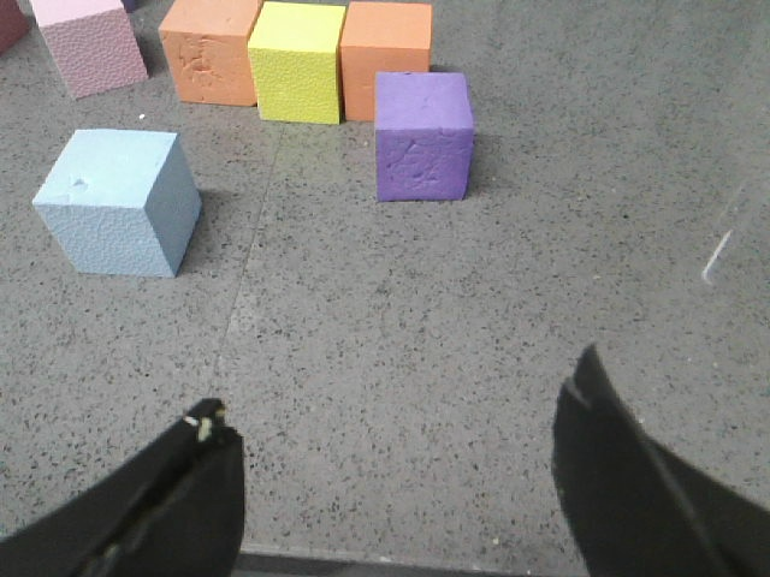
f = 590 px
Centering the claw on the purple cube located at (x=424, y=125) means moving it 2.0 cm right and 3.1 cm up.
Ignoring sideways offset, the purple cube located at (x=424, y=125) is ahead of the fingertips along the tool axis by 25.8 cm.
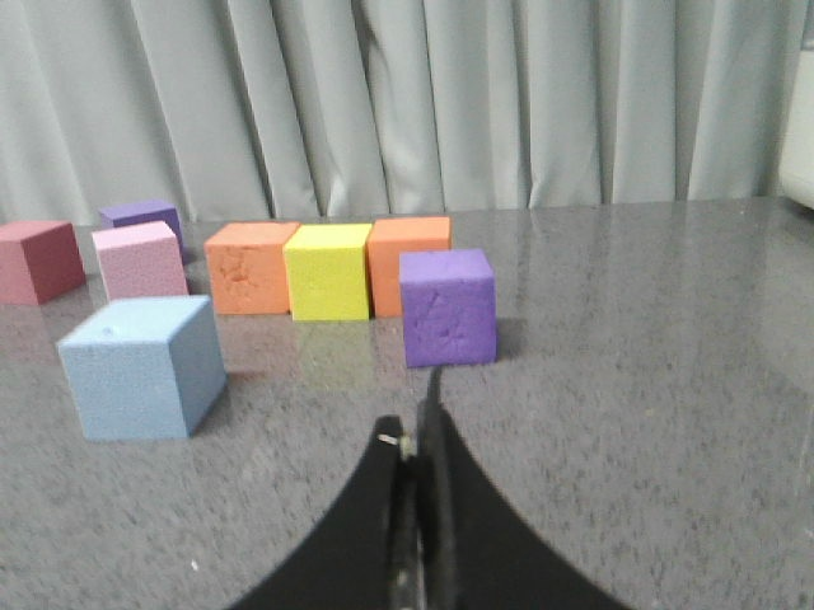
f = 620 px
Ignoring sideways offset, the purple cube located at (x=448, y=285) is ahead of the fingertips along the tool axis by 25.9 cm.
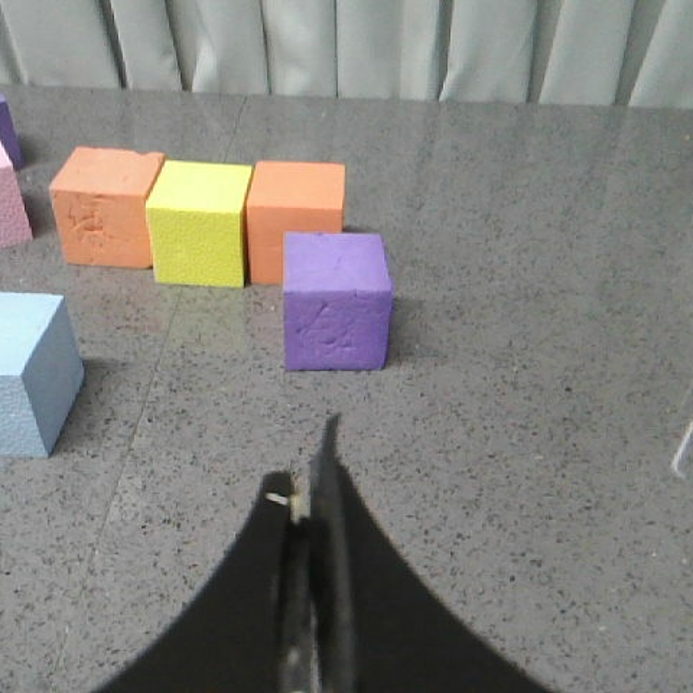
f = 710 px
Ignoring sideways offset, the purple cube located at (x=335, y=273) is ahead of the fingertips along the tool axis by 27.5 cm.
